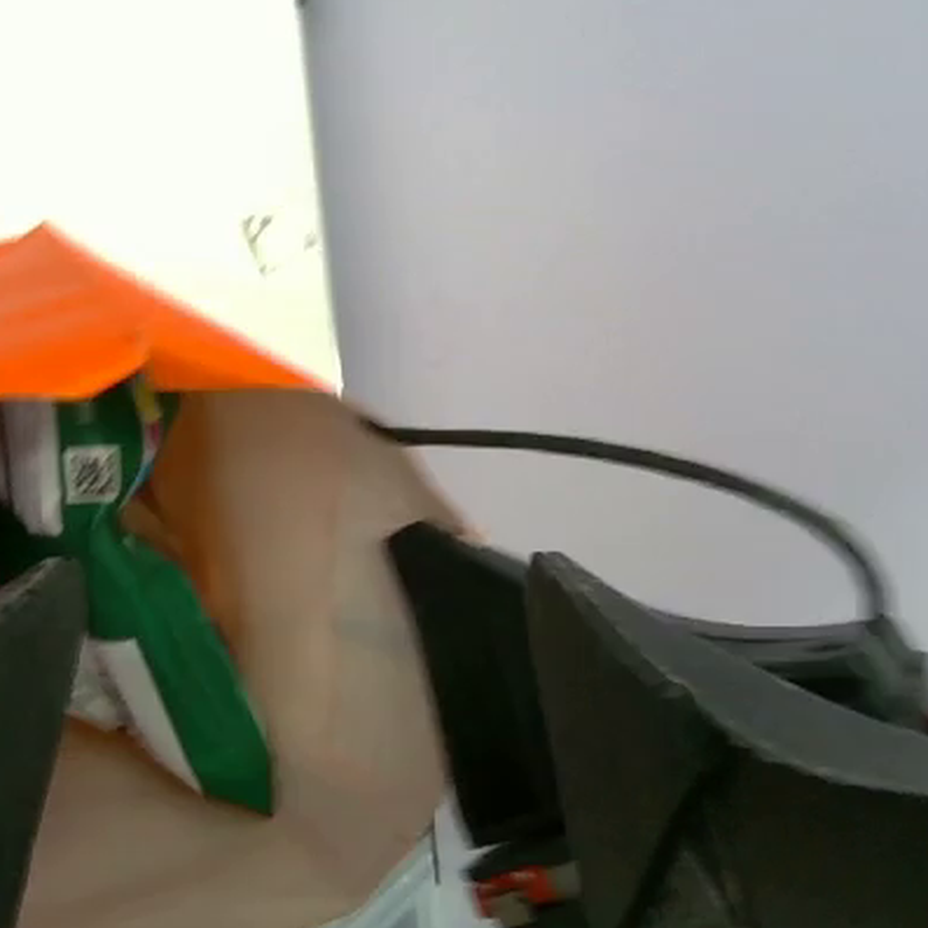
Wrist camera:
- How far forward of the tool tip is the paper bag at (276,494), along the tool axis, in centimeters? No need to be exact.
- ~9 centimeters.
- Which direction and how far sideways to align the fingertips with the green packet at (157,674), in centimeters? No need to be exact.
- Left 5 centimeters.
- Does the end effector have to travel left to line up with the paper bag at (276,494)? Yes or no?
- Yes.
